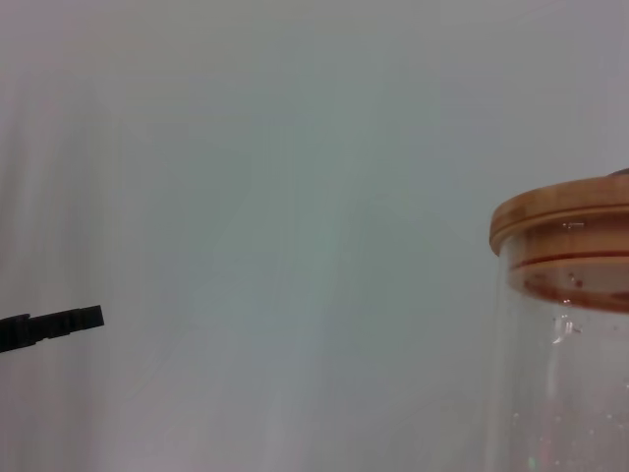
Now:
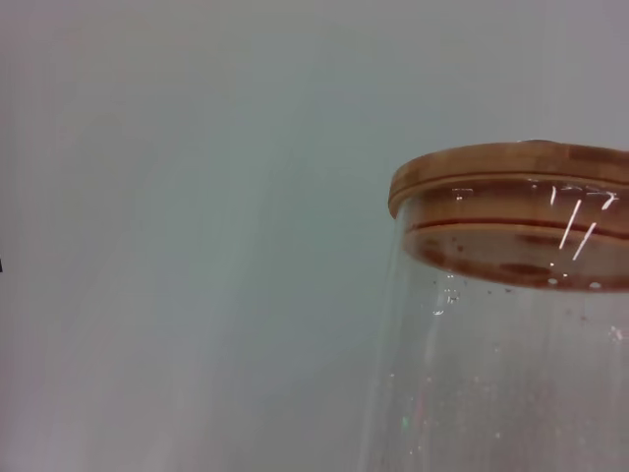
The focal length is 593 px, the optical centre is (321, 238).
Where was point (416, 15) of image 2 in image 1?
[495, 49]
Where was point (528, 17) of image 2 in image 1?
[612, 41]
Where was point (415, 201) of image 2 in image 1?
[521, 237]
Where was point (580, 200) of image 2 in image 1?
out of view
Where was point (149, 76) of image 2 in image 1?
[244, 133]
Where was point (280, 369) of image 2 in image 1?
[386, 408]
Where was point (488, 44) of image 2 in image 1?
[573, 71]
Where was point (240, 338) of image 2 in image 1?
[344, 379]
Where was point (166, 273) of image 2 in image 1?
[270, 318]
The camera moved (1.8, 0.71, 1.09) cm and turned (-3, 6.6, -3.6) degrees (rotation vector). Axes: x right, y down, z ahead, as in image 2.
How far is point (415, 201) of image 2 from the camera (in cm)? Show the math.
Same point in image 1: (521, 237)
Lens distortion: small
Without the rotation = (521, 237) rotated by (3, -6.6, 3.6) degrees = (448, 217)
Parallax in x = 448 - 415 = 33 px
Pixels from centre = 448 - 321 = 127 px
Depth = (focal length * move right - pixels from centre * move ahead) / parallax = (593 * 1.8 - 127 * 1.09) / 33 = (1067.4 - 138.43) / 33 = 928.97 / 33 = 28.2 cm
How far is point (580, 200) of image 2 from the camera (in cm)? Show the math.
Same point in image 1: out of view, so can't triangulate
Depth by eye: about 24.0 cm
